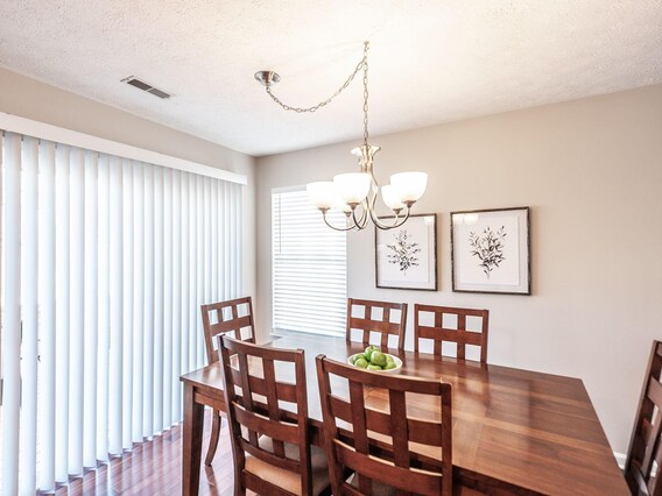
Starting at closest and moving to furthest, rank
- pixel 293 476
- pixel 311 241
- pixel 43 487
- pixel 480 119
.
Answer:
pixel 293 476 → pixel 43 487 → pixel 480 119 → pixel 311 241

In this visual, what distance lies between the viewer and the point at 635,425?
155 cm

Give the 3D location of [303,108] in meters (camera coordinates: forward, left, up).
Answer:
(2.62, 0.20, 1.02)

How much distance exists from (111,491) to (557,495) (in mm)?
2413

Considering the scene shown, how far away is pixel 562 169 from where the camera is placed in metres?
2.57

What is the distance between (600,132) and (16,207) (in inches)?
145

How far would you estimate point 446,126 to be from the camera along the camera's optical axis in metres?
2.97

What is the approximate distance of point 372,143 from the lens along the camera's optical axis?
131 inches

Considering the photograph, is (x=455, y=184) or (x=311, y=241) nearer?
(x=455, y=184)

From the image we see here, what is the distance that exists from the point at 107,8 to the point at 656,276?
3347 mm

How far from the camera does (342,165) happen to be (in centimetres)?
343

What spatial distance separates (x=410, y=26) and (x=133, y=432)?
10.5 feet

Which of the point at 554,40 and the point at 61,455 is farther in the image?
the point at 61,455

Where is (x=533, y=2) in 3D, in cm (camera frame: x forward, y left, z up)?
(153, -85, 104)

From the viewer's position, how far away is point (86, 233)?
7.80ft

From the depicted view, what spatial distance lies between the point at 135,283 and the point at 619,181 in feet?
11.3

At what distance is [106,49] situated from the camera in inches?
71.9

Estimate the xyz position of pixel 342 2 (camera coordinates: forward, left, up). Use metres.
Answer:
(1.51, -0.05, 1.03)

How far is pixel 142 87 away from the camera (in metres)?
2.26

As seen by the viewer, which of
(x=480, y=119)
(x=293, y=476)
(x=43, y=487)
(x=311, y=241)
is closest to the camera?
(x=293, y=476)

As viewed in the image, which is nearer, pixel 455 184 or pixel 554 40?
pixel 554 40

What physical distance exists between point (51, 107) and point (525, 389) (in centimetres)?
311

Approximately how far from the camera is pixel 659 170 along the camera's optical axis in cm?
231
